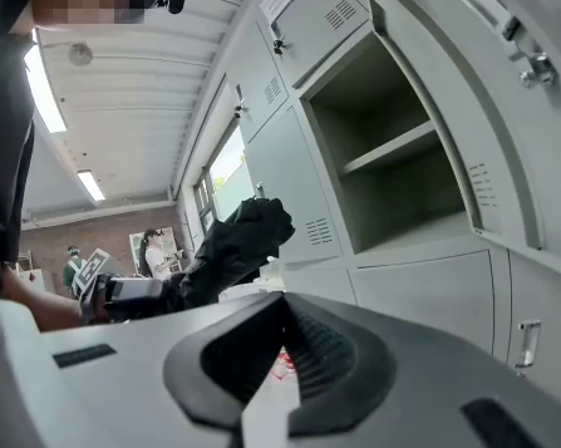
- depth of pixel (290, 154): 50 cm
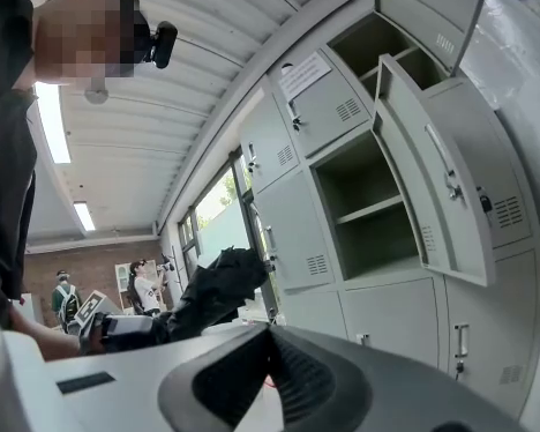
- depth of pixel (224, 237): 266 cm
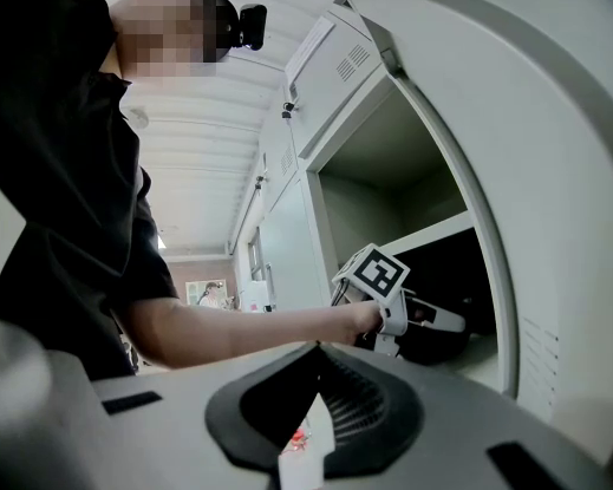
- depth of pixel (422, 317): 19 cm
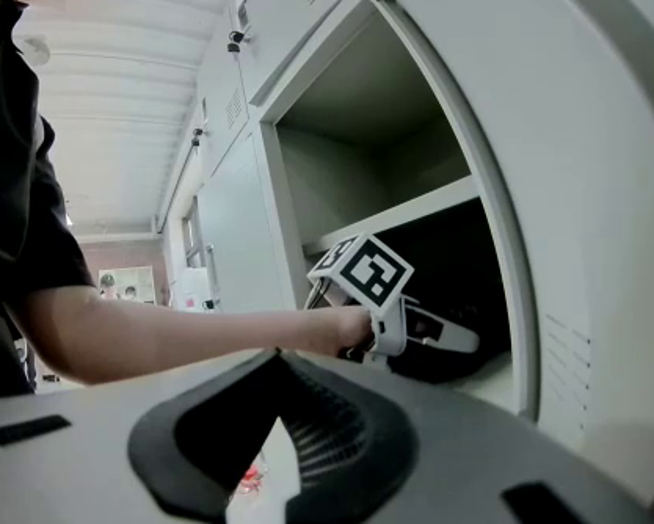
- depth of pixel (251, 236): 38 cm
